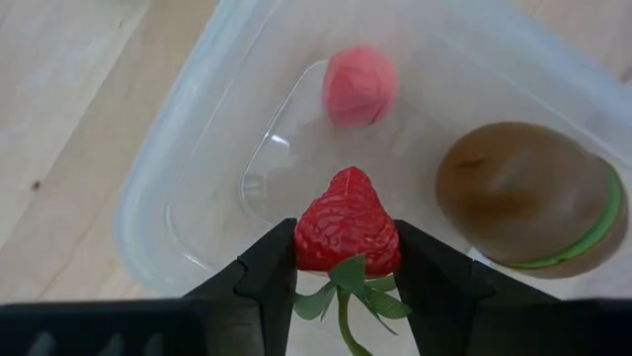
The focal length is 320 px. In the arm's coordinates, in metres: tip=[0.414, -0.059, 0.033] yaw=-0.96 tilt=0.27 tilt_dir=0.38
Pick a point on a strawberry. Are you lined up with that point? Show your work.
Strawberry: pixel (348, 234)
Spot straight below the gripper: (347, 237)
Offset right in the picture ≈ -0.004 m
Offset up in the picture ≈ 0.006 m
Picture right, in the arm's axes = (cos(yaw), sin(yaw)) = (cos(-0.96), sin(-0.96)) = (0.574, -0.819)
Picture up, in the arm's axes = (-sin(yaw), cos(yaw)) = (0.819, 0.574)
Move = offset right · picture right + offset up · picture up = -0.004 · (0.574, -0.819) + 0.006 · (0.819, 0.574) = (0.003, 0.007) m
New position = tip + move = (0.414, -0.059) + (0.003, 0.007) = (0.417, -0.052) m
Distance to move = √(0.003² + 0.007²) = 0.008 m
Lined up (within 0.02 m)? 0.008 < 0.02, so yes
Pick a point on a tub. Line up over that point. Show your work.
Tub: pixel (178, 169)
Spot straight below the gripper: (347, 237)
Offset right in the picture ≈ -0.071 m
Offset up in the picture ≈ 0.022 m
Picture right, in the arm's axes = (cos(yaw), sin(yaw)) = (cos(-0.96), sin(-0.96)) = (0.574, -0.819)
Picture up, in the arm's axes = (-sin(yaw), cos(yaw)) = (0.819, 0.574)
Move = offset right · picture right + offset up · picture up = -0.071 · (0.574, -0.819) + 0.022 · (0.819, 0.574) = (-0.023, 0.071) m
New position = tip + move = (0.414, -0.059) + (-0.023, 0.071) = (0.391, 0.012) m
Distance to move = √((-0.023)² + 0.071²) = 0.075 m
Lined up before moving (within 0.02 m)? 0.075 ≥ 0.02, so no
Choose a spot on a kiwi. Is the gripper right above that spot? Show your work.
Kiwi: pixel (518, 193)
Spot straight below the gripper: (347, 237)
Offset right in the picture ≈ 0.053 m
Offset up in the picture ≈ 0.016 m
Picture right, in the arm's axes = (cos(yaw), sin(yaw)) = (cos(-0.96), sin(-0.96)) = (0.574, -0.819)
Picture up, in the arm's axes = (-sin(yaw), cos(yaw)) = (0.819, 0.574)
Move = offset right · picture right + offset up · picture up = 0.053 · (0.574, -0.819) + 0.016 · (0.819, 0.574) = (0.044, -0.034) m
New position = tip + move = (0.414, -0.059) + (0.044, -0.034) = (0.458, -0.093) m
Distance to move = √(0.044² + (-0.034)²) = 0.056 m
Lined up (within 0.02 m)? 0.056 ≥ 0.02, so no
